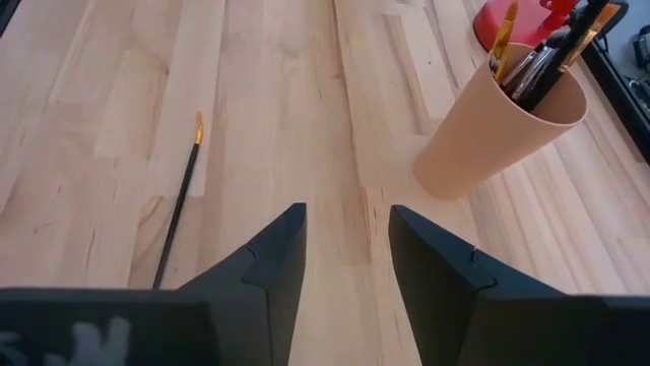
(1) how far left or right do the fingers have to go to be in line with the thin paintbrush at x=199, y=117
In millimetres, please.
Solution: The sideways correction needed to align the end effector with the thin paintbrush at x=199, y=117 is 126mm left.
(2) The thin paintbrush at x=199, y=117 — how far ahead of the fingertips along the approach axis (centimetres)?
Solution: The axial distance from the jaws to the thin paintbrush at x=199, y=117 is 21.5cm.
